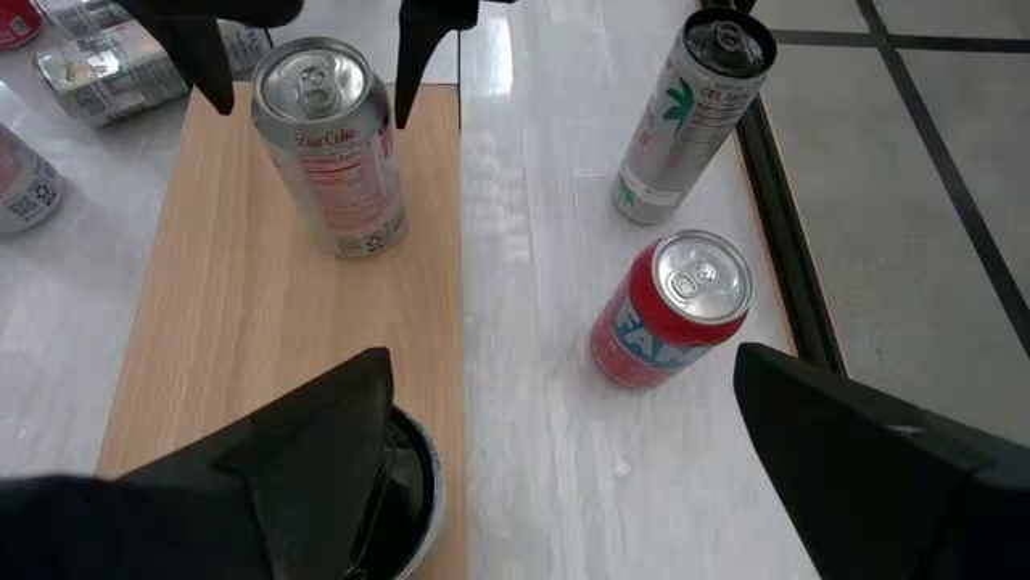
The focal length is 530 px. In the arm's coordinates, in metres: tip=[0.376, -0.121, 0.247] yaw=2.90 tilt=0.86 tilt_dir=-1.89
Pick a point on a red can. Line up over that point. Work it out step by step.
Red can: at (671, 311)
Going straight down, the gripper lands at: (497, 508)
Gap right in the picture ≈ 0.078 m
Gap up in the picture ≈ 0.080 m
Picture right, in the arm's axes = (cos(yaw), sin(yaw)) = (cos(2.90), sin(2.90)) = (-0.971, 0.239)
Picture up, in the arm's axes = (-sin(yaw), cos(yaw)) = (-0.239, -0.971)
Move = gap right × picture right + gap up × picture up = 0.078 × (-0.971, 0.239) + 0.080 × (-0.239, -0.971) = (-0.095, -0.059) m
New position = tip + move = (0.376, -0.121) + (-0.095, -0.059) = (0.281, -0.180) m
Distance to move = √((-0.095)² + (-0.059)²) = 0.112 m
Already lined up (within 0.02 m)? 0.112 ≥ 0.02, so no
